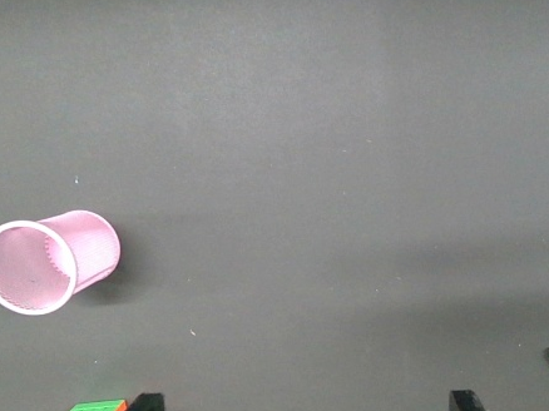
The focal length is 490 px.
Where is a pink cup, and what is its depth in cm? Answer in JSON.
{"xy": [39, 262], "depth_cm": 49.9}
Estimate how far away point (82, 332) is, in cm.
56.0
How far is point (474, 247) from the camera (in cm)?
52.9
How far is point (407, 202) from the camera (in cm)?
52.0
